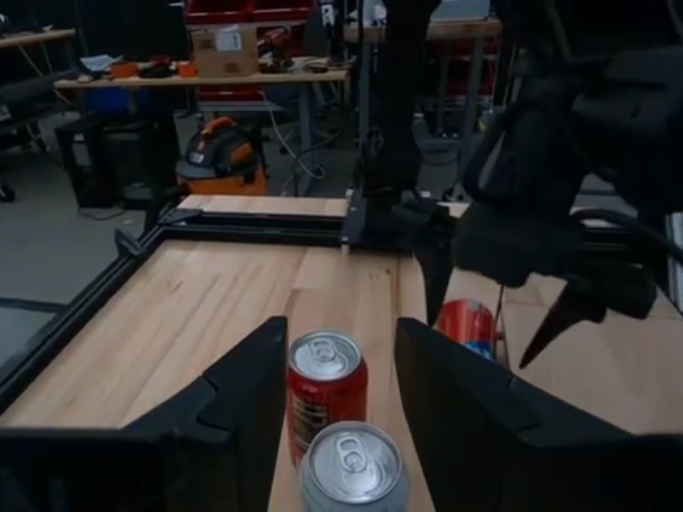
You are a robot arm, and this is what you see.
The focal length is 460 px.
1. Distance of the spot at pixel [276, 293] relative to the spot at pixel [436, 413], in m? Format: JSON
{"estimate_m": 0.56}
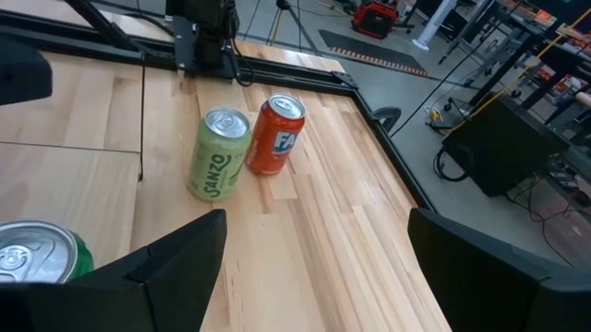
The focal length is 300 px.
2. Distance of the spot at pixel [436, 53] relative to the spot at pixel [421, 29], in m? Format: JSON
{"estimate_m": 0.55}
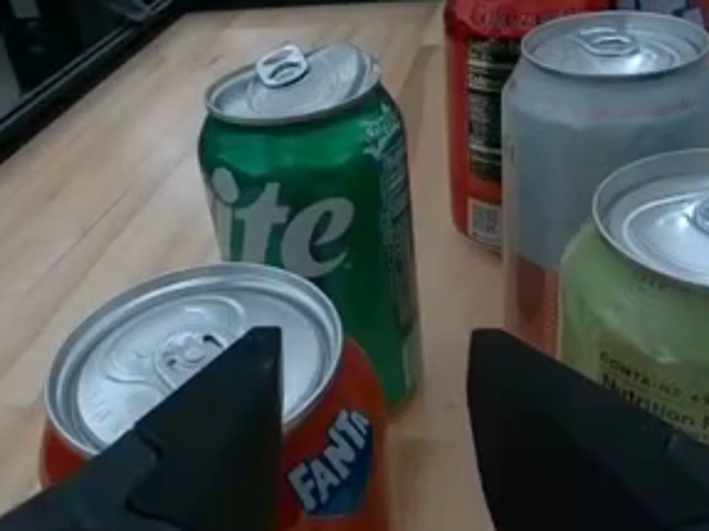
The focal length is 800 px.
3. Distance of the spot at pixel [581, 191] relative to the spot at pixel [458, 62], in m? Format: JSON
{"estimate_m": 0.11}
